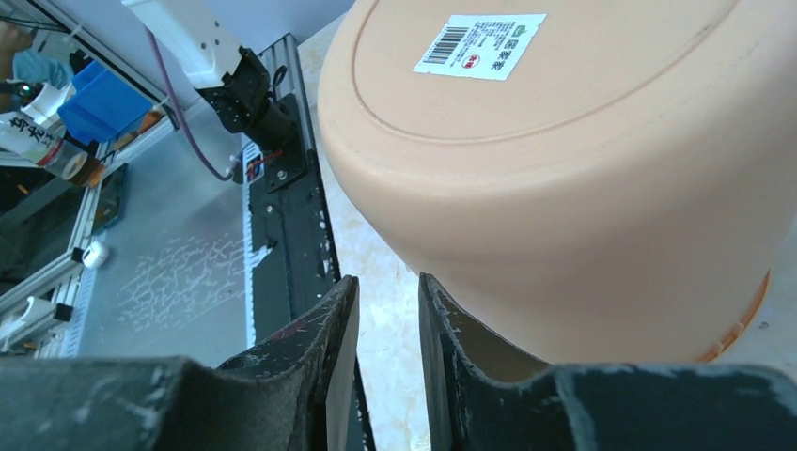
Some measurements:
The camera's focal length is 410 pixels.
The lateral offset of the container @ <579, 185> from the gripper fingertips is 2 inches to the right.
